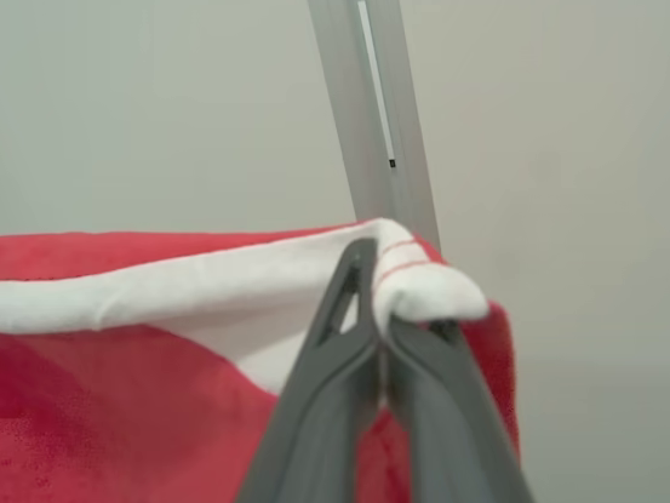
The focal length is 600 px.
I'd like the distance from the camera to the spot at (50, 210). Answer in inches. 30.3 in.
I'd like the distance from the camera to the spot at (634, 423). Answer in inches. 19.1 in.
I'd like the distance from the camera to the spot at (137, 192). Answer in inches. 26.7 in.
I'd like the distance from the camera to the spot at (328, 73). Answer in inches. 19.7 in.
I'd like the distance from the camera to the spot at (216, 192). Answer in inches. 24.4 in.
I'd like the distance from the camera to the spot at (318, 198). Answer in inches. 22.0 in.
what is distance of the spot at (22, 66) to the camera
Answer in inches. 27.4 in.
